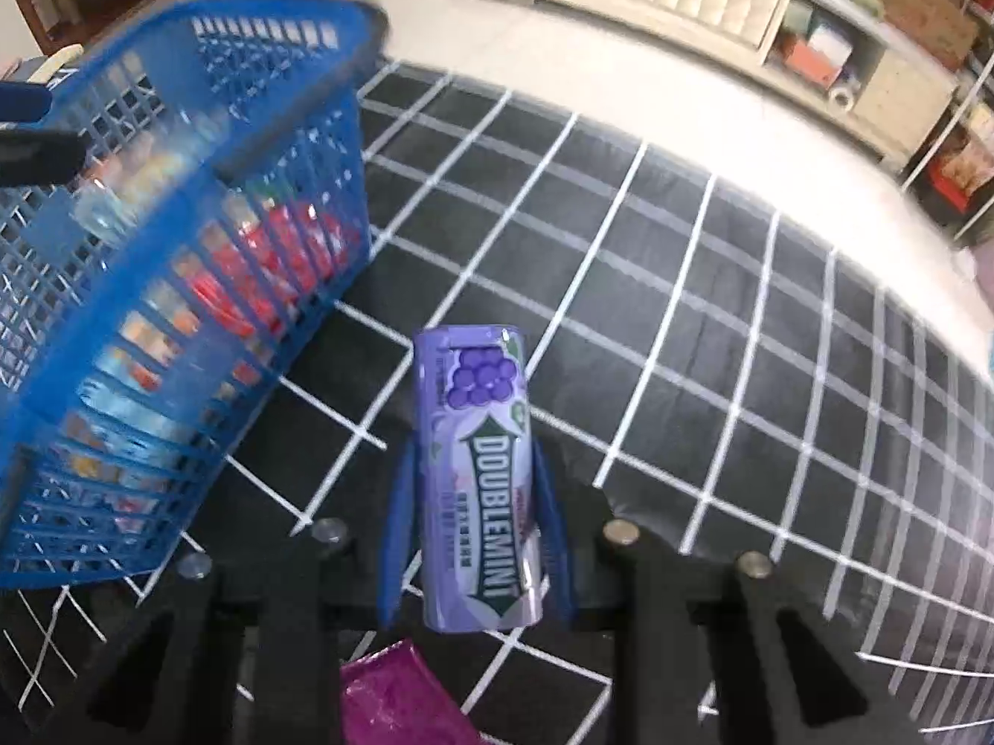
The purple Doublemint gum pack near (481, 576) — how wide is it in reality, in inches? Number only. 1.0
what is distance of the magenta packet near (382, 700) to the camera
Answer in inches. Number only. 5.3
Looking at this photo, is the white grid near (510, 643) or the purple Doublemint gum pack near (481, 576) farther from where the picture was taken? white grid
